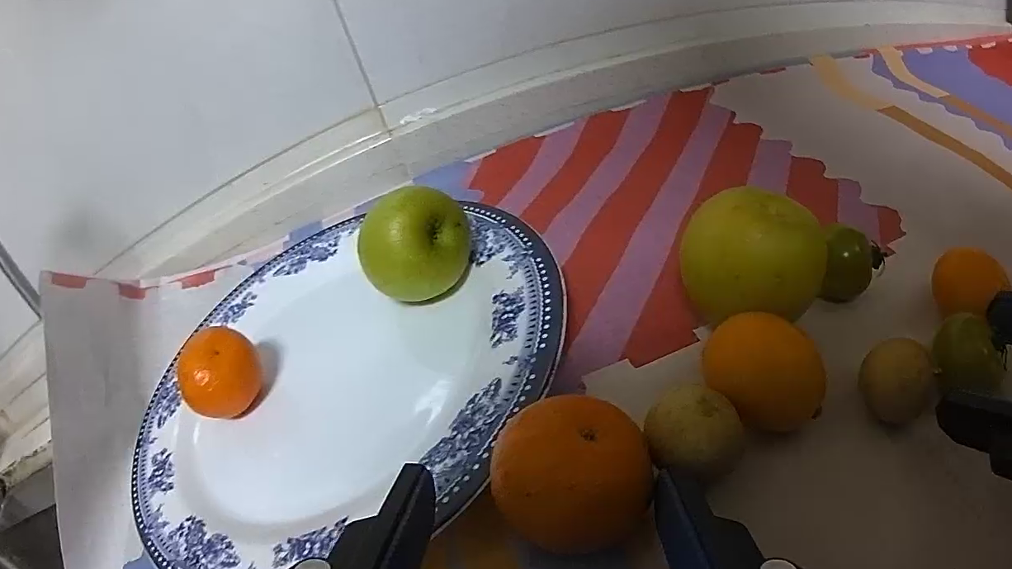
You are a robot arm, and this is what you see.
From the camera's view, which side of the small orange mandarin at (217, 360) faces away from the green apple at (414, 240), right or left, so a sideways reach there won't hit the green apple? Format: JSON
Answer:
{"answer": "left"}
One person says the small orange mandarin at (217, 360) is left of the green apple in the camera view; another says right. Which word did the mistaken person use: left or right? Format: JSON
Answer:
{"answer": "right"}
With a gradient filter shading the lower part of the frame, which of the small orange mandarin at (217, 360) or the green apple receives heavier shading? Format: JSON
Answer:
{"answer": "the small orange mandarin"}
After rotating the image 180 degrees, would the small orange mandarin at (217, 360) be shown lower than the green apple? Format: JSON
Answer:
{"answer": "no"}
